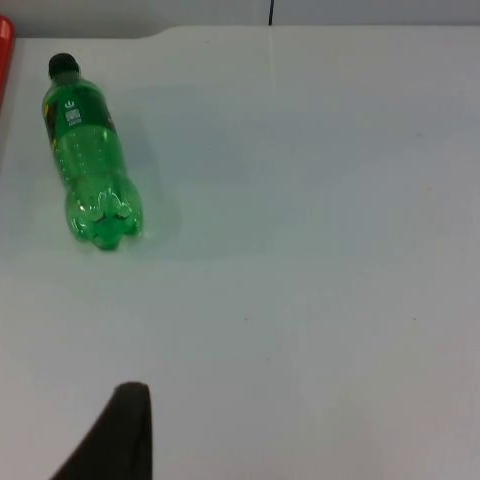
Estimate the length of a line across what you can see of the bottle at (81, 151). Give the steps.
Actual span ≈ 5.6 cm
Edge pixels: (55, 158), (119, 143)
Apparent span = √((119 - 55)² + (158 - 143)²) = 66 px
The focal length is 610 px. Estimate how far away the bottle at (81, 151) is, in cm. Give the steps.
Distance = focal length × actual span / apparent span = 610 × 5.6 / 66 = 51.8 cm
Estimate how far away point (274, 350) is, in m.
0.442
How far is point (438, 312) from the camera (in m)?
0.461
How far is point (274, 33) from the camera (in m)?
0.712
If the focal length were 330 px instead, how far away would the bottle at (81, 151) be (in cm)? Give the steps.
Distance = focal length × actual span / apparent span = 330 × 5.6 / 66 = 28.0 cm
